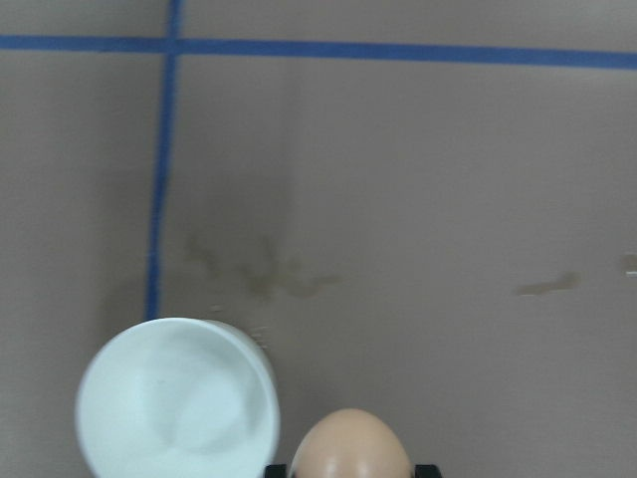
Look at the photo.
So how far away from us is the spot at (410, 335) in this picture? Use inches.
Close to 11.6 inches.
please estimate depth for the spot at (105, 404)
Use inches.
I'd say 11.2 inches.
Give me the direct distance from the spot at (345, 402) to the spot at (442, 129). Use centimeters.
The distance is about 18.4 centimeters.
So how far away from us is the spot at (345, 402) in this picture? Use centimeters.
Looks like 30.1 centimeters.
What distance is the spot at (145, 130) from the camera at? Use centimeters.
It's roughly 30.5 centimeters from the lens.
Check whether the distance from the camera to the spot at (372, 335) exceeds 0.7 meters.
No.
